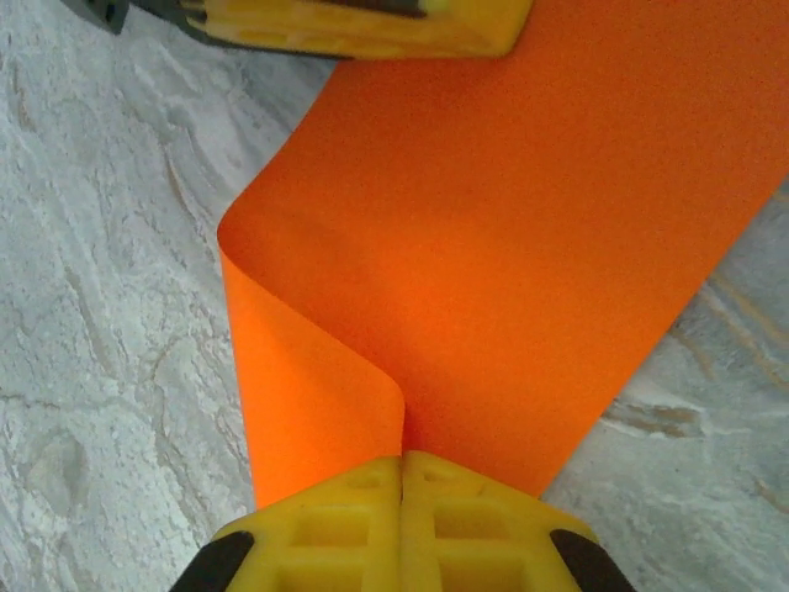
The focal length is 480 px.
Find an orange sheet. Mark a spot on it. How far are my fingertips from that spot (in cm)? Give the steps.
Where the fingertips would meet: pixel (401, 478), depth ≈ 9.3 cm
Orange sheet: pixel (472, 241), depth ≈ 10.2 cm
Forward = object depth − fingertip depth = 10.2 − 9.3 = 0.9 cm
Right of the fingertips ≈ 1.5 cm
Down from the fingertips ≈ -4.7 cm
Total distance = √(forward² + right² + down²) = √(0.9² + 1.5² + (-4.7)²) = 5.0 cm
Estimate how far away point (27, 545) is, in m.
0.17
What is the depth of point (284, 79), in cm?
13.1
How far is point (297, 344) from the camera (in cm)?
11.8
